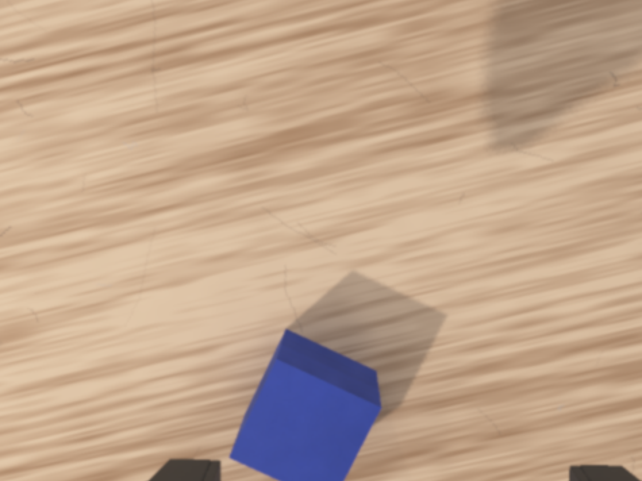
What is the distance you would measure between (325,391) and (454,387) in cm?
6.3

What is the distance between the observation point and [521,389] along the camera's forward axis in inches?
10.84

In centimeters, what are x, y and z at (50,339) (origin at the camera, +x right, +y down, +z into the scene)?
(-10.4, 3.8, 27.9)

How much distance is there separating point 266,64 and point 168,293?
0.093 metres

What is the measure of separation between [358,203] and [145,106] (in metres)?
0.086

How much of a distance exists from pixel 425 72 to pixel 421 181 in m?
0.039

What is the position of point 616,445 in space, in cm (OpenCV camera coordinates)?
(11.4, 7.9, 27.7)

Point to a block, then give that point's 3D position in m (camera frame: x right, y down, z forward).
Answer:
[308,416], at (-0.004, 0.059, 0.239)

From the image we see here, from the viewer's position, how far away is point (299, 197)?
26.8 centimetres

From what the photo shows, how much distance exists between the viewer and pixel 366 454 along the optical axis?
28.1 centimetres

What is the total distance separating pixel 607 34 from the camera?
256mm

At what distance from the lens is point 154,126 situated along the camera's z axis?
266 millimetres

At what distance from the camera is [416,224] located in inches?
10.55

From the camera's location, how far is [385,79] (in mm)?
261

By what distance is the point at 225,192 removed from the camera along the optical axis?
0.268 m
